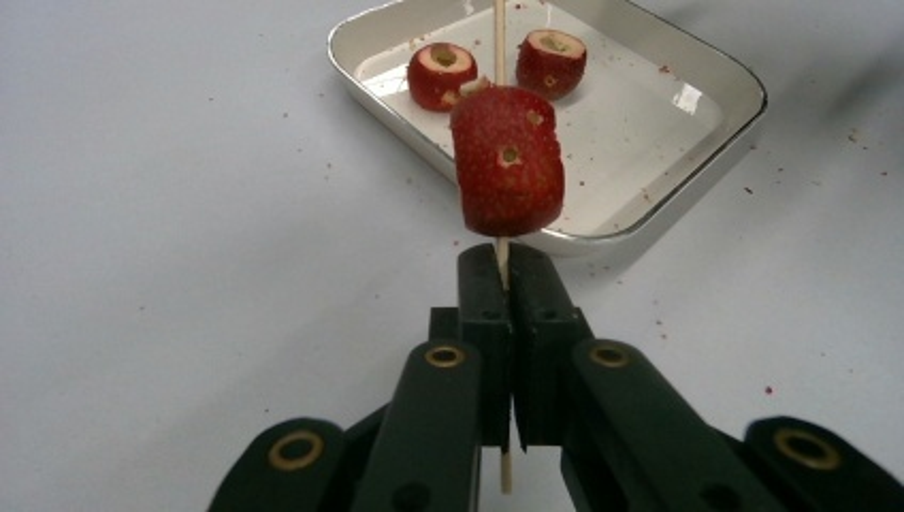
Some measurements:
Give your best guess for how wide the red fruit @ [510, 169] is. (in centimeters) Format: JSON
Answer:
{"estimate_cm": 1.7}
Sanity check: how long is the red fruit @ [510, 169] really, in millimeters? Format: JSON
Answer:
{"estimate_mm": 24}
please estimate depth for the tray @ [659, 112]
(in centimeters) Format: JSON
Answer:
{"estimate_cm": 20.9}
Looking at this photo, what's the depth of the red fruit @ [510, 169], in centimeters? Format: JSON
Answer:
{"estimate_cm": 7.3}
